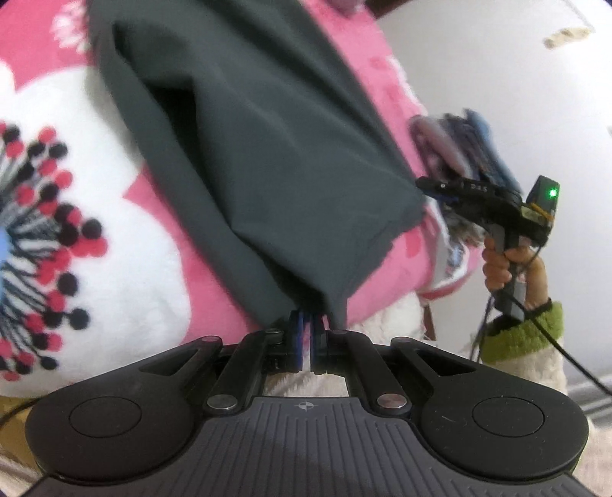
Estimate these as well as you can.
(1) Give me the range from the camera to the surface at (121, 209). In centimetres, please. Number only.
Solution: 11.5
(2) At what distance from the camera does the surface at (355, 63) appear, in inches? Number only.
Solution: 17.4
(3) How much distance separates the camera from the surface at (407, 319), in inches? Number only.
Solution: 13.3
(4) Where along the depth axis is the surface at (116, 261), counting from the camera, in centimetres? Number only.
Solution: 10.8
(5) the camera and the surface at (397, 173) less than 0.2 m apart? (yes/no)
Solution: No
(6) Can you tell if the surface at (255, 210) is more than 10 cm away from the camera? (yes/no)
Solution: Yes
